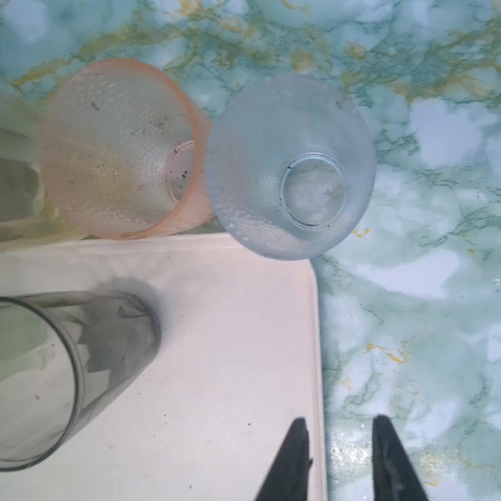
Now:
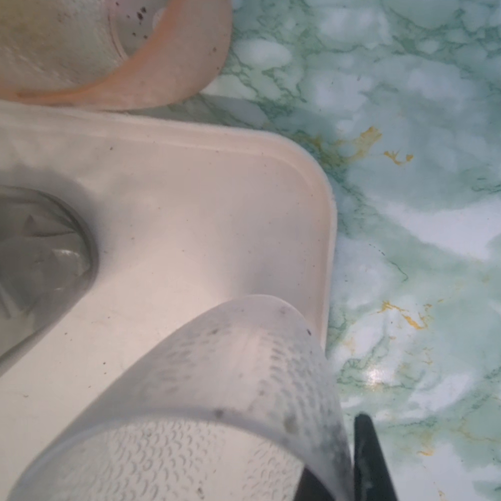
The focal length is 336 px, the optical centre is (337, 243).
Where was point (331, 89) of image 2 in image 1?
[304, 195]
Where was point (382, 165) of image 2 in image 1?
[348, 239]
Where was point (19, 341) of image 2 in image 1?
[113, 383]
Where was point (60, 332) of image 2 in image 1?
[135, 392]
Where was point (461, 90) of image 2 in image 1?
[395, 179]
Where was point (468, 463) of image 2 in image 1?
[474, 492]
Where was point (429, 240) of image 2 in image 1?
[394, 289]
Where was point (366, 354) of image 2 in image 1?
[361, 390]
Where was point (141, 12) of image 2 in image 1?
[184, 173]
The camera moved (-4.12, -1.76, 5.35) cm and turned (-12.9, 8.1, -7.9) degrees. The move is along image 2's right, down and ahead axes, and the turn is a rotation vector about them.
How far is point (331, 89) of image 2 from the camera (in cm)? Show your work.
Same point in image 1: (304, 195)
Lens distortion: small, but non-square pixels can throw off triangulation
Estimated depth ≈ 14.9 cm
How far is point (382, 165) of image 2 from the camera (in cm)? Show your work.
Same point in image 1: (348, 239)
Lens distortion: small
Without the rotation = (348, 239) rotated by (12.9, -8.1, 7.9) degrees = (306, 160)
Parallax in x = 306 - 382 = -76 px
Pixels from centre = 306 - 337 = -31 px
Depth = (focal length × move right - pixels from centre × move ahead) / parallax = (336 × (-4.12) - (-31) × 5.35) / (-76) = (-1384.32 - (-165.85)) / (-76) = -1218.47 / (-76) = 16.0 cm
